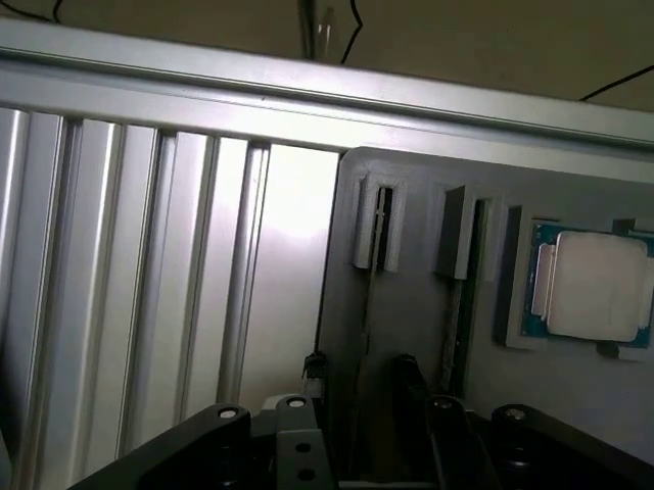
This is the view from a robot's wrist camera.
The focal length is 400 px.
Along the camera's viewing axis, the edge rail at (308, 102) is 18 cm out.
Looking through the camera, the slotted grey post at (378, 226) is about 15 cm away.
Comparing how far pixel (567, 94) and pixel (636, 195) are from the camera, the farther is pixel (567, 94).
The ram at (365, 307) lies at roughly 17 cm from the camera.
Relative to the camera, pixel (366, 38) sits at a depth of 103 cm.
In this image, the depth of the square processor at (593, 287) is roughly 16 cm.
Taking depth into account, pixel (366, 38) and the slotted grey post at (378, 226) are 104 cm apart.
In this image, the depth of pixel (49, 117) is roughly 17 cm.
